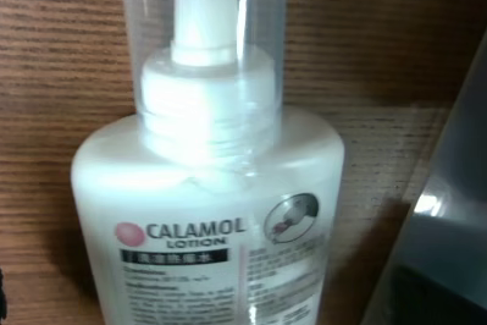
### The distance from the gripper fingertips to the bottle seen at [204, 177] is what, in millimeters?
31 millimeters

